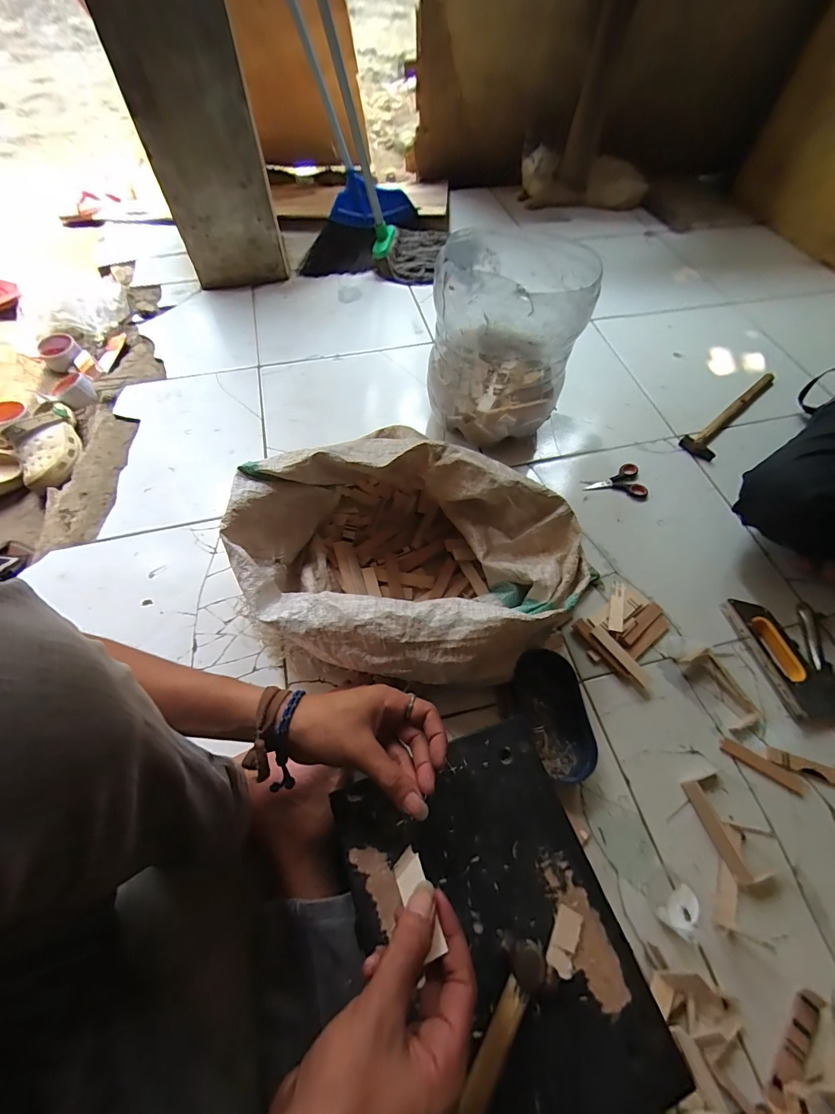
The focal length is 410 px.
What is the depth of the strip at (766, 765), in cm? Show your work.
Edge pixels: (720, 743), (806, 789)
Actual size across the line of sight: about 12.5 cm
Size in the image = sqrt((806 - 720)^2 + (789 - 743)^2) = 98 px
Depth = focal length * actual size / size in the image = 410 * 12.5 / 98 = 52.3 cm
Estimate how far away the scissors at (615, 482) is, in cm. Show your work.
Edge pixels: (584, 486), (648, 497)
Actual size across the line of sight: about 11.9 cm
Size in the image = sqrt((648 - 584)^2 + (497 - 486)^2) = 65 px
Depth = focal length * actual size / size in the image = 410 * 11.9 / 65 = 75.1 cm
